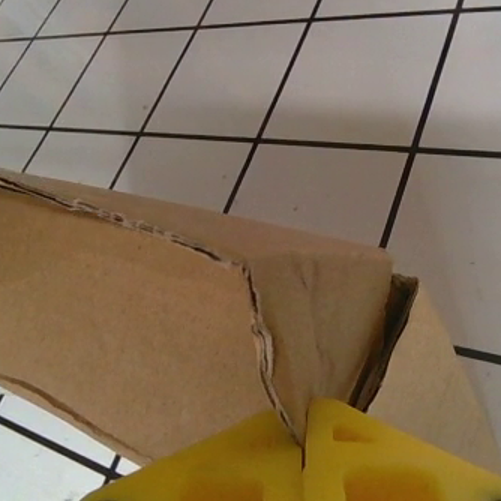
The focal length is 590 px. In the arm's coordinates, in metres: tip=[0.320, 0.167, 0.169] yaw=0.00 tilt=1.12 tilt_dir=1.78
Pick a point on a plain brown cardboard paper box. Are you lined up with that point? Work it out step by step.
Plain brown cardboard paper box: at (155, 321)
Where the gripper would land, going straight down: (302, 441)
Error right in the picture ≈ -0.040 m
Error up in the picture ≈ 0.034 m
Picture right, in the arm's axes = (cos(yaw), sin(yaw)) = (cos(0.00), sin(0.00)) = (1.000, 0.000)
Picture up, in the arm's axes = (-sin(yaw), cos(yaw)) = (0.000, 1.000)
Move = error right · picture right + error up · picture up = -0.040 · (1.000, 0.000) + 0.034 · (0.000, 1.000) = (-0.040, 0.034) m
Target = tip + move = (0.320, 0.167) + (-0.040, 0.034) = (0.280, 0.201) m
Distance to move = √((-0.040)² + 0.034²) = 0.052 m
Lined up (within 0.02 m)? 0.052 ≥ 0.02, so no
